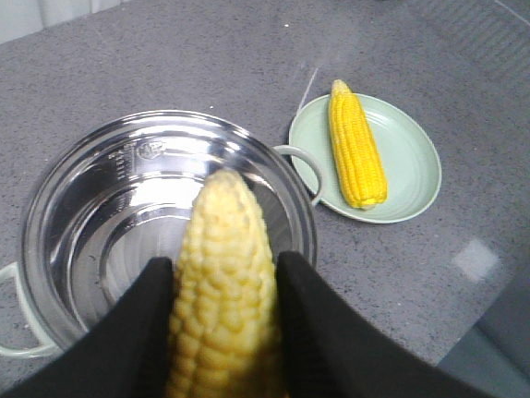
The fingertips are 355 mm off the table.
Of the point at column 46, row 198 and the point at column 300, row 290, the point at column 46, row 198 is lower.
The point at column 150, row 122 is 132 mm above the table.
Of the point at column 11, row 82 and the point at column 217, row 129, the point at column 11, row 82 is lower.
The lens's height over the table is 471 mm.
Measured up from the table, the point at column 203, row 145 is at 113 mm.
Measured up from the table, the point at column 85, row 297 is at 53 mm.
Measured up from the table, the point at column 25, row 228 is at 133 mm.
